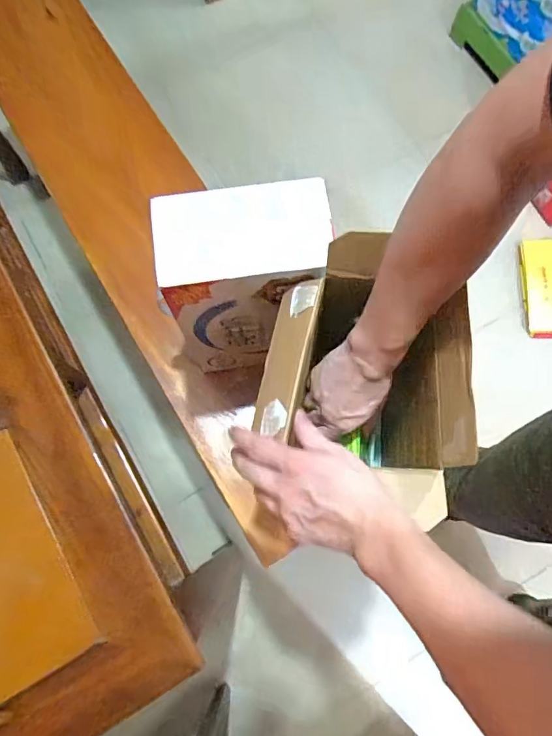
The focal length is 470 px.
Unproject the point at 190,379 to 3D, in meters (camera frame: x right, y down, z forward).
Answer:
(-0.150, 0.020, 0.828)

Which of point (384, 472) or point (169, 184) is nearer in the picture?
point (384, 472)

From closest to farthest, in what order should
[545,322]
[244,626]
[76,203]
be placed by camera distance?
[76,203] → [244,626] → [545,322]

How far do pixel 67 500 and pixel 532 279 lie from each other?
1.360 m

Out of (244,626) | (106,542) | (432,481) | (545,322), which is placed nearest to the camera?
(432,481)

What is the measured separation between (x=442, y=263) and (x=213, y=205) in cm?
27.4

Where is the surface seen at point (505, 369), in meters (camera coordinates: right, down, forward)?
(0.709, 0.005, 1.466)

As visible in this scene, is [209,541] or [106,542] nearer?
[106,542]

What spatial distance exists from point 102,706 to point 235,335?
0.449m

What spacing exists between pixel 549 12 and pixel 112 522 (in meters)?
1.749

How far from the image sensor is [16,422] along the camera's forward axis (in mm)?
528

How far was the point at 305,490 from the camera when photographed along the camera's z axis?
0.392m

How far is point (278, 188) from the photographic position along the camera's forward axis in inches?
21.23

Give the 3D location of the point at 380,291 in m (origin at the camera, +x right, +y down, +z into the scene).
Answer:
(0.093, -0.067, 0.420)

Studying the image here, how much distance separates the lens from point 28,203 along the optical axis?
1576 millimetres

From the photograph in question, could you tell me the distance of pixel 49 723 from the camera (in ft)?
1.469

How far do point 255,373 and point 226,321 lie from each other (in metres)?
0.207

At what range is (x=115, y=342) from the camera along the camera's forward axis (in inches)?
58.76

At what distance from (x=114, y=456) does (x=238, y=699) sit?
0.807m

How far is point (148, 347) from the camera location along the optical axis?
869 millimetres

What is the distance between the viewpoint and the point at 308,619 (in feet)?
3.838

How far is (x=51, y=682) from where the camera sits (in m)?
0.450

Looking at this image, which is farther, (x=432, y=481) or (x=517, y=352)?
(x=517, y=352)
